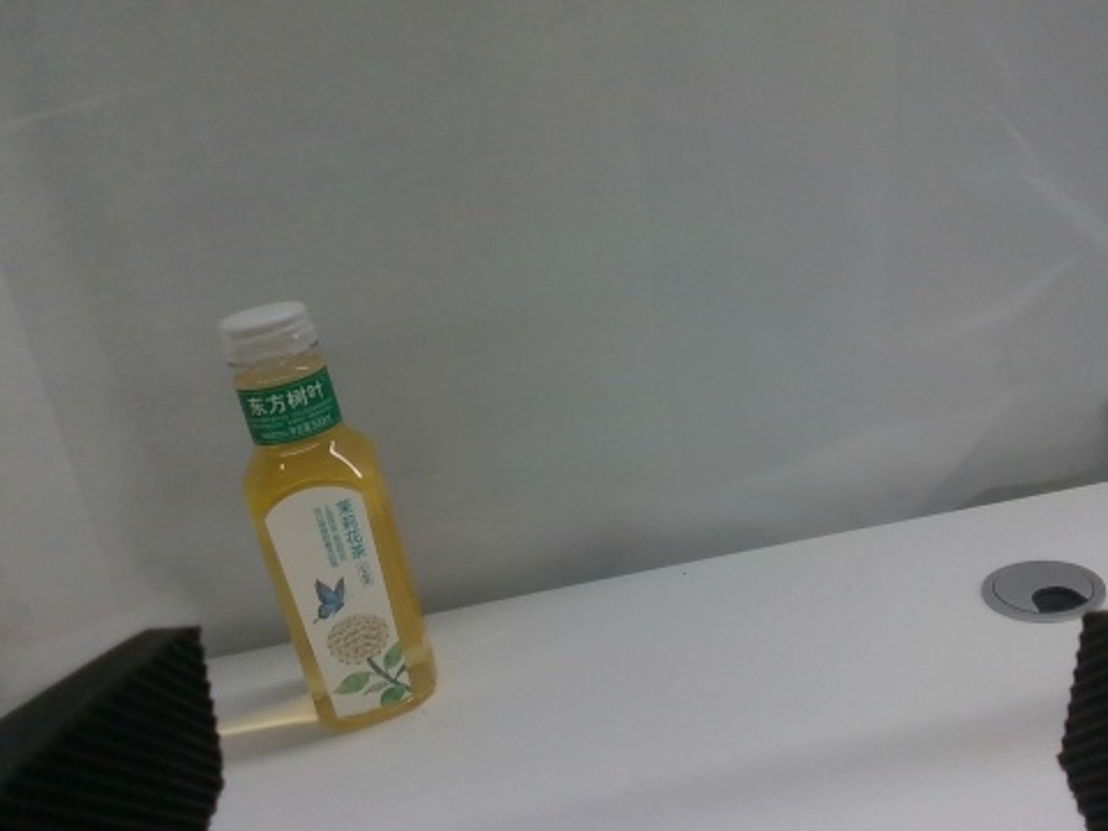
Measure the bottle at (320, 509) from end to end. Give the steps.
True size: about 21.2 cm
Edges: (256, 307), (386, 716)
Size in the image = sqrt((386 - 256)^2 + (716 - 307)^2) = 429 px
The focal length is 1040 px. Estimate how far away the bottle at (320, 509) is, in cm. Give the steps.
Distance from the camera = focal length * true size / size in the image = 1040 * 21.2 / 429 = 51.4 cm
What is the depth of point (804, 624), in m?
0.543
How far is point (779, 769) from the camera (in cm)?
44.1
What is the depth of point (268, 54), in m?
0.529
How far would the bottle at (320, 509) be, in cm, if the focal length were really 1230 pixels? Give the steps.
Distance from the camera = focal length * true size / size in the image = 1230 * 21.2 / 429 = 60.8 cm
